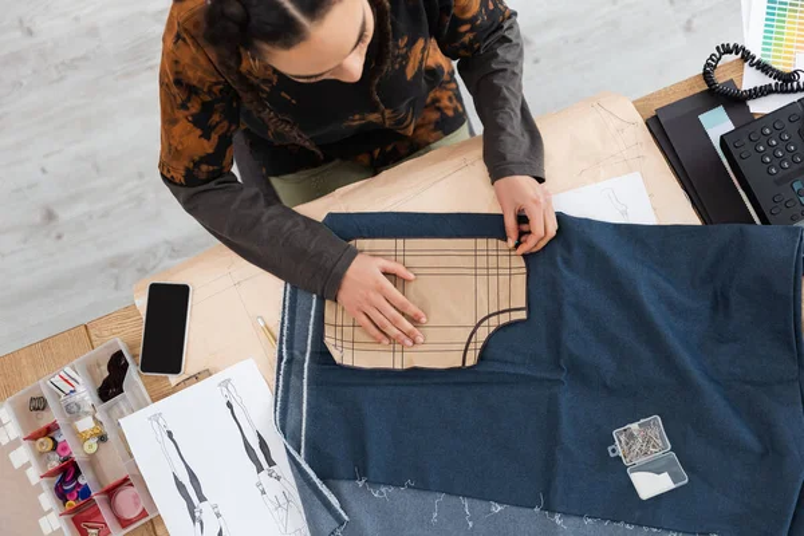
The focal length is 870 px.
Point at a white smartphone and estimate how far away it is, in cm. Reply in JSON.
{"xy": [165, 328], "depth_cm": 138.5}
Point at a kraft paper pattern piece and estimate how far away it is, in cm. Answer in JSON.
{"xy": [420, 189], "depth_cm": 140.9}
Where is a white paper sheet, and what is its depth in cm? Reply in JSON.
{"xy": [610, 201], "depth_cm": 139.9}
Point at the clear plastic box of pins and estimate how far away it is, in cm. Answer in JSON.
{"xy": [647, 457], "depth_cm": 124.0}
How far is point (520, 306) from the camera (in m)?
1.307
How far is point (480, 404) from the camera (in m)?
1.298
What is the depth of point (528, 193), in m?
1.344
